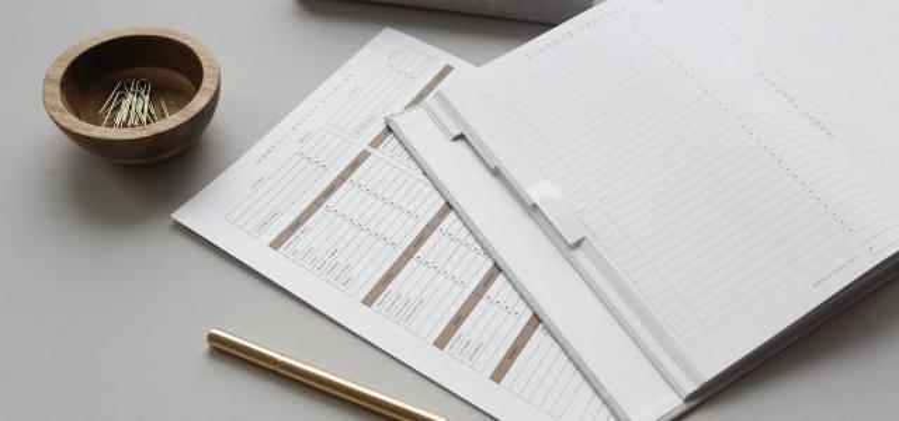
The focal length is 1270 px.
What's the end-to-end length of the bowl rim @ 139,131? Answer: Probably 10.7 cm.
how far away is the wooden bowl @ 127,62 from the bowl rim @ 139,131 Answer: Best guess: 8.4 cm.
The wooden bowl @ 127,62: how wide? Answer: 11.0 cm
